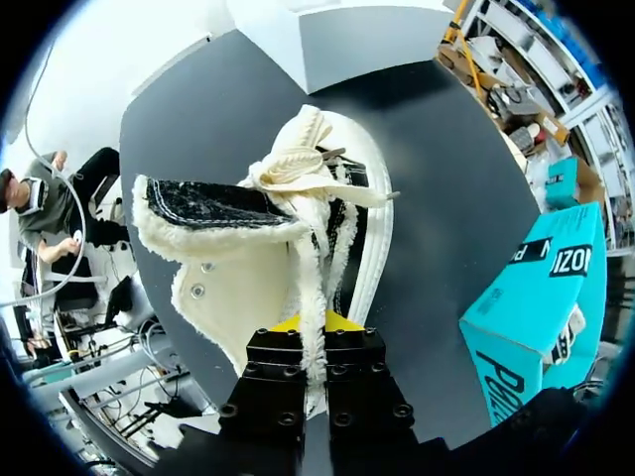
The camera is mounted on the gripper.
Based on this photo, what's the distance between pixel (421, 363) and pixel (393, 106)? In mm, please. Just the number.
368

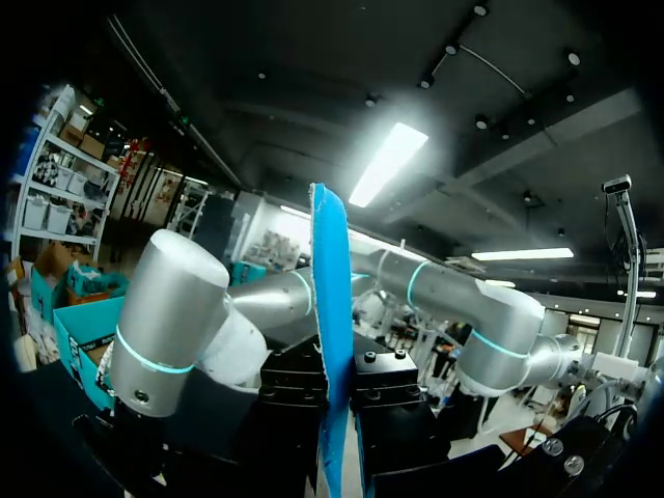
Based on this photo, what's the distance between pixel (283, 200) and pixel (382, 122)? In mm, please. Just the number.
2704

